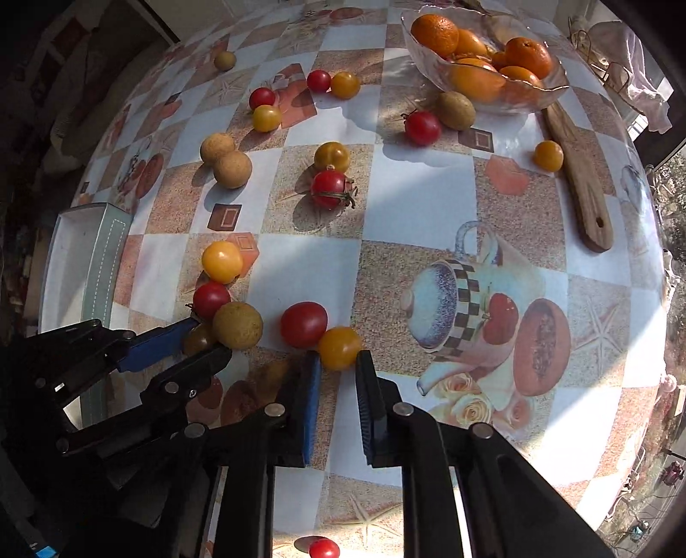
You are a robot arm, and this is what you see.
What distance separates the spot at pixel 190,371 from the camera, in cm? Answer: 11.1 centimetres.
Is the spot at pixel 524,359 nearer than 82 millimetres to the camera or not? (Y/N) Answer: N.
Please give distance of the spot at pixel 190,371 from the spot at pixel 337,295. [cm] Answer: 8.5 centimetres.
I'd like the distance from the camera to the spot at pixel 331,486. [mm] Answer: 123 millimetres.
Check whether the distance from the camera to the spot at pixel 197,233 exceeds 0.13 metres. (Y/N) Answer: Y.
